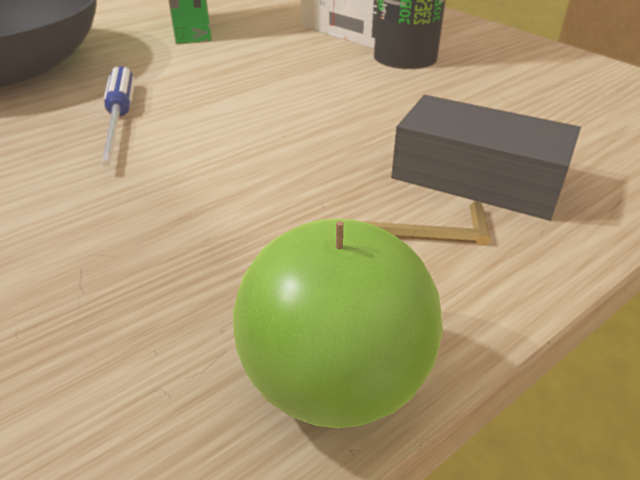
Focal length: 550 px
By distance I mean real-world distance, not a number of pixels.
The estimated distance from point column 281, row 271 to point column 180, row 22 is 0.43 m.
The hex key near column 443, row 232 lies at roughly 0.30 m from the camera.
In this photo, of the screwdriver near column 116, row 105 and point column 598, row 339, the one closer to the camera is the screwdriver near column 116, row 105.
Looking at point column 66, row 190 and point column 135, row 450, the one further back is point column 66, row 190.
